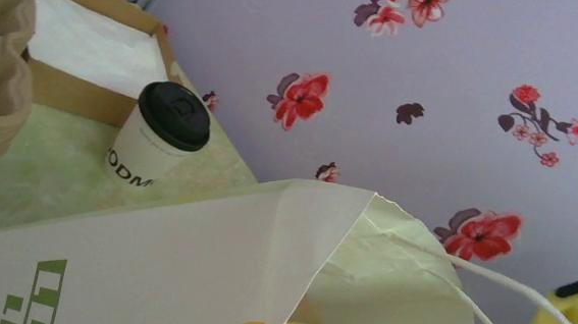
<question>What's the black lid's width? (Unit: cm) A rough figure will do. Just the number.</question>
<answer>8</answer>
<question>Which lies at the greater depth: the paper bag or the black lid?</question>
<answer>black lid</answer>
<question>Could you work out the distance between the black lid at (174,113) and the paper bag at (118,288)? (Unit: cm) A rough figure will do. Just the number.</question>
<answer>28</answer>
